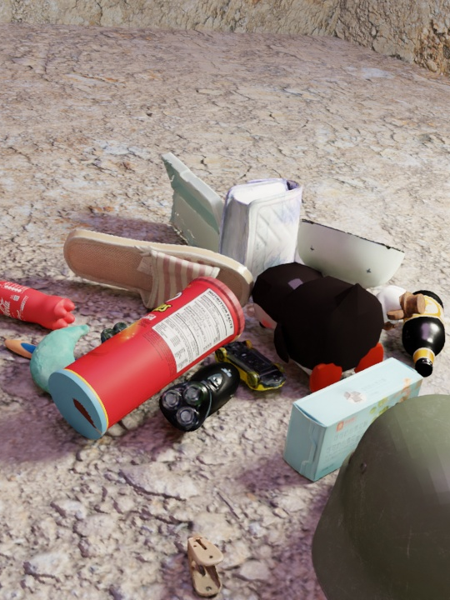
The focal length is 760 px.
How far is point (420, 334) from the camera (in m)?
1.02
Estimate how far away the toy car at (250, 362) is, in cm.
93.3
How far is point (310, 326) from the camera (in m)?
0.91
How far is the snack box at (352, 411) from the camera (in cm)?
84.3
